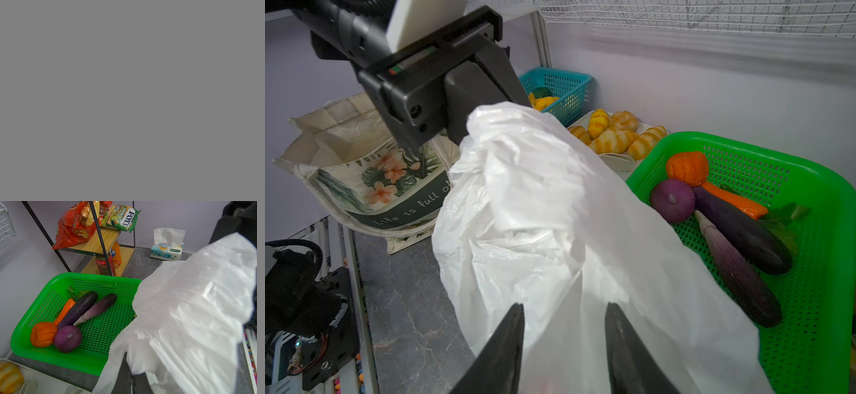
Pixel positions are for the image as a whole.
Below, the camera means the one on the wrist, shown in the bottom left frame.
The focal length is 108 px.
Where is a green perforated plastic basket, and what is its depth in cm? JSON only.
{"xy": [57, 356], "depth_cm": 26.3}
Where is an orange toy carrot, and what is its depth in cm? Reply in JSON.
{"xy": [64, 309], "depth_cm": 38.9}
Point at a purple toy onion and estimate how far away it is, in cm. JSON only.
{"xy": [68, 339], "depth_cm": 31.0}
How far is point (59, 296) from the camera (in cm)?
41.3
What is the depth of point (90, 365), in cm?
24.6
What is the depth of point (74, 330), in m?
0.331
